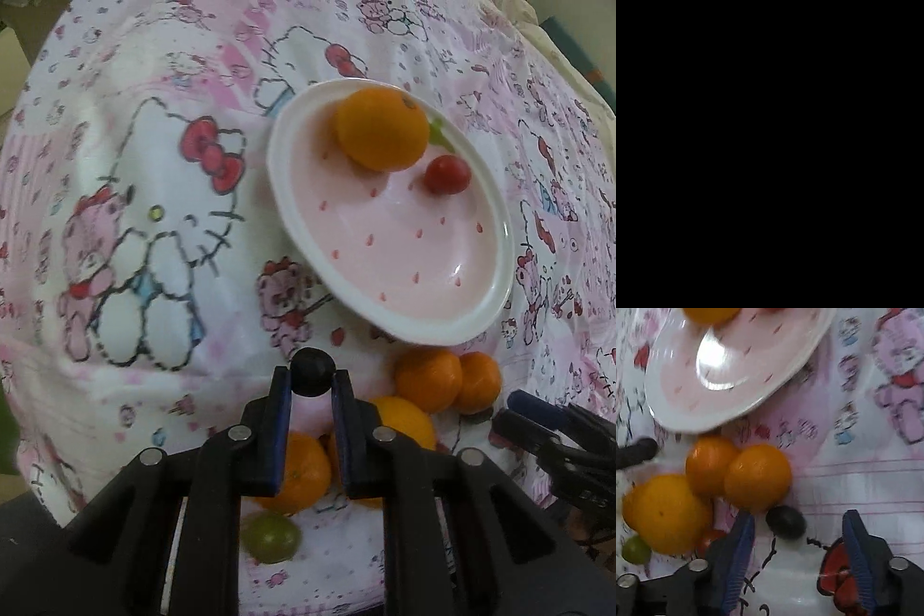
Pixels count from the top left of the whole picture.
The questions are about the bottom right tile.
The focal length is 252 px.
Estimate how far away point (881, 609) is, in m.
0.062
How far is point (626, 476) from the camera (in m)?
0.228
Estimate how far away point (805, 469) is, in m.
0.153
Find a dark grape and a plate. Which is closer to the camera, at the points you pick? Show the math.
Dark grape: at (786, 521), depth ≈ 14.1 cm
Plate: at (674, 411), depth ≈ 19.5 cm
Depths: 14.1 < 19.5
Closer to the camera: dark grape
